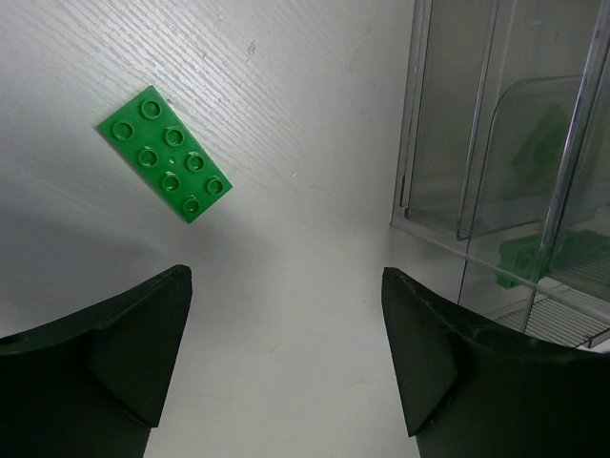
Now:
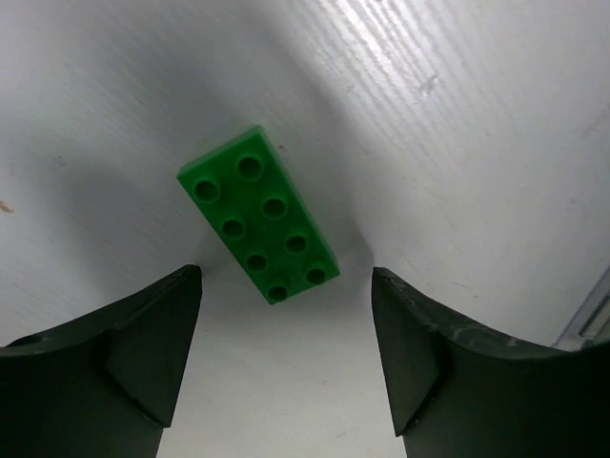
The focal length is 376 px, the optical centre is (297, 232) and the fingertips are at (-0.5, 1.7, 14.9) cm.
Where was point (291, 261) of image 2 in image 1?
[195, 180]
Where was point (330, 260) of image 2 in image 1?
[223, 174]
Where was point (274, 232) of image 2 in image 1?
[178, 157]
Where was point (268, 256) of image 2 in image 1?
[177, 177]
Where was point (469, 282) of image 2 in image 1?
[322, 184]
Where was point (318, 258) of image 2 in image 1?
[214, 173]
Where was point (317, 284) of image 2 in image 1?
[219, 193]
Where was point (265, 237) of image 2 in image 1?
[172, 162]
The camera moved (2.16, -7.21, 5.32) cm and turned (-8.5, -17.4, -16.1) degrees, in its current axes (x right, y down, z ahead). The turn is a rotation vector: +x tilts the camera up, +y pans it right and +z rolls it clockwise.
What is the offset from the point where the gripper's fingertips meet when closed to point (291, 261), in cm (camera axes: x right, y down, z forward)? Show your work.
Match in image 1: (195, 180)
Lens distortion: small
Corrected for the turn = (195, 180) rotated by (8.5, 17.4, 16.1) degrees = (335, 113)
Parallax in y = 113 - 261 = -148 px
Pixels from centre = 113 - 232 = -119 px
Depth = (focal length * move down - pixels from centre * move ahead) / parallax = (376 * (-7.21) - (-119) * 5.32) / (-148) = (-2710.96 - (-633.08)) / (-148) = -2077.88 / (-148) = 14.0 cm
Right of the camera = (x - centre x) * depth / focal length = (291 - 297) * 14.0 / 376 = -0.2 cm
Down from the camera = (y - centre y) * depth / focal length = (261 - 232) * 14.0 / 376 = 1.1 cm
From the fingertips = (right, down, depth) - fingertips = (-0.2, 1.1, 14.0) - (-0.5, 1.7, 14.9) = (0.3, -0.6, -0.9) cm
Between the fingers? maybe
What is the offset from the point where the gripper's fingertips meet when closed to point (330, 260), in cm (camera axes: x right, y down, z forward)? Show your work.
Match in image 1: (223, 174)
Lens distortion: small
Corrected for the turn = (223, 174) rotated by (8.5, 17.4, 16.1) degrees = (364, 113)
Parallax in y = 113 - 260 = -147 px
Pixels from centre = 113 - 232 = -119 px
Depth = (focal length * move down - pixels from centre * move ahead) / parallax = (376 * (-7.21) - (-119) * 5.32) / (-147) = (-2710.96 - (-633.08)) / (-147) = -2077.88 / (-147) = 14.1 cm
Right of the camera = (x - centre x) * depth / focal length = (330 - 297) * 14.1 / 376 = 1.2 cm
Down from the camera = (y - centre y) * depth / focal length = (260 - 232) * 14.1 / 376 = 1.1 cm
From the fingertips = (right, down, depth) - fingertips = (1.2, 1.1, 14.1) - (-0.5, 1.7, 14.9) = (1.7, -0.6, -0.8) cm
Between the fingers? maybe
